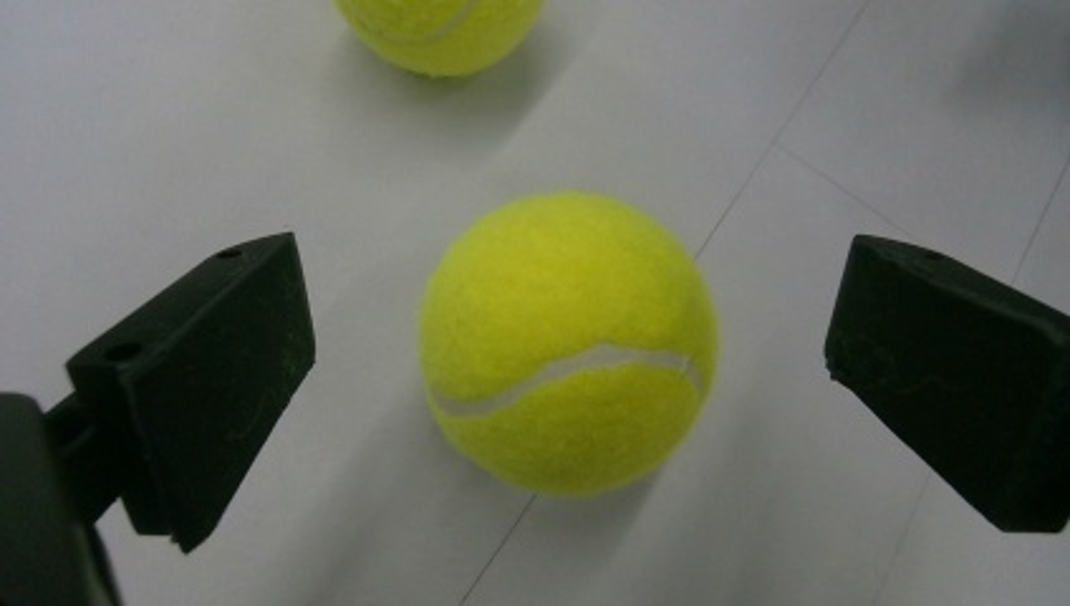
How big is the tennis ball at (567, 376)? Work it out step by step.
True size ≈ 6.0 cm
Edge pixels: (567, 193), (567, 493)
Size in pixels = 493 - 193 = 300 px
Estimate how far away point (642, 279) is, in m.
0.100
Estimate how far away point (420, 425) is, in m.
0.148
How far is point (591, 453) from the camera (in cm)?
9.9
